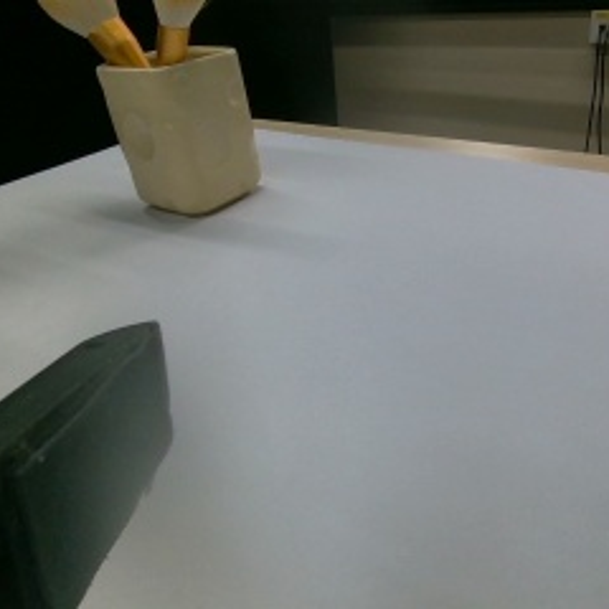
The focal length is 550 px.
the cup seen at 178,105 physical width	9.8 centimeters
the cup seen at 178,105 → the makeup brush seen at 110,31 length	7.4 centimeters
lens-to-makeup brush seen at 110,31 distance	38.1 centimeters
